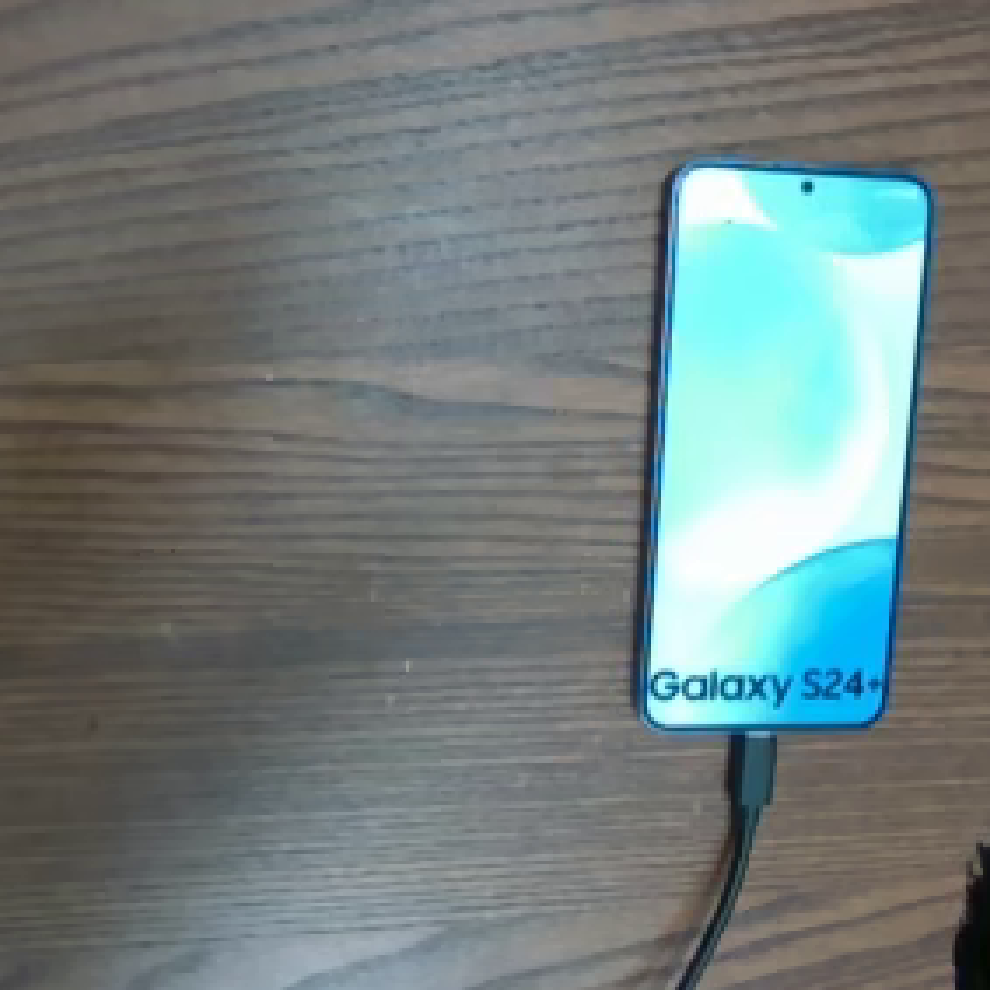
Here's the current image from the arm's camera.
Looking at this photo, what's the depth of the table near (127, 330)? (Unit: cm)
about 29.3 cm
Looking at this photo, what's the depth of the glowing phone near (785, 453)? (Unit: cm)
about 31.7 cm
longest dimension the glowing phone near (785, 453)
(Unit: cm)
about 15.7 cm
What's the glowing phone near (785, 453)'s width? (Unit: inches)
about 2.9 in
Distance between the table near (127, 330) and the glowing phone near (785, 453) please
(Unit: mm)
about 181 mm
